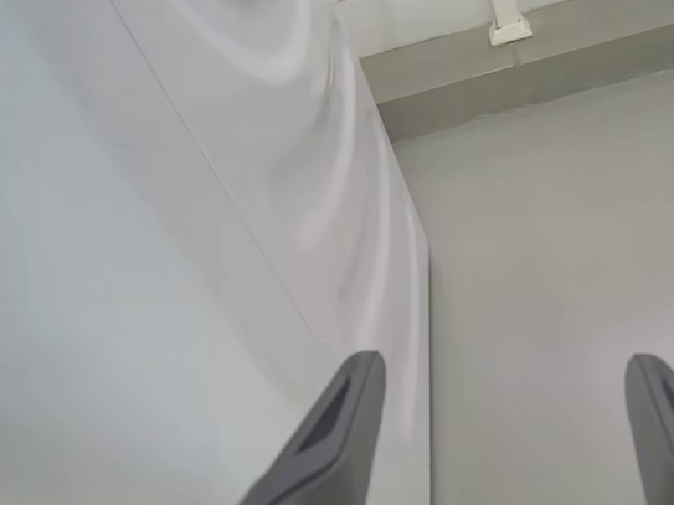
**Question:** How far is point <355, 75> from point <20, 133>?
Options: 9in | 17in
**Answer:** 17in

**Question:** depth of point <119, 256>
Options: 20in | 11in | 38in
**Answer:** 11in

**Question:** Is point <73, 503> farther from the camera than point <35, 123>?
Options: No | Yes
**Answer:** Yes

**Question:** Tell me if point <243, 176> is beyond 20in from the camera.
Options: Yes | No
**Answer:** No

**Question:** Depth estimate for point <355, 75>, please.
Options: 44in | 25in | 14in | 77in
**Answer:** 25in

**Question:** If I'm looking through this camera, how far away is point <20, 133>?
Options: 16in | 9in
**Answer:** 9in

